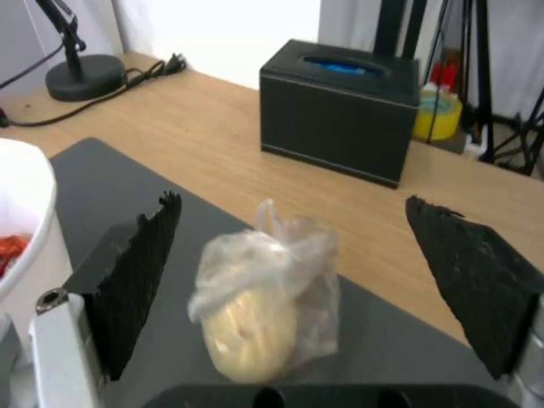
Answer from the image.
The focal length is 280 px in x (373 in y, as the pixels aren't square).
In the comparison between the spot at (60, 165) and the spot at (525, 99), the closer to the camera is the spot at (60, 165).
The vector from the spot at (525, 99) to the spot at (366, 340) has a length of 2.640 meters.
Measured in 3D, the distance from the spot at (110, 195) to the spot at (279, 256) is 0.272 meters.
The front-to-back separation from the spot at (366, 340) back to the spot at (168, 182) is 0.134 meters.
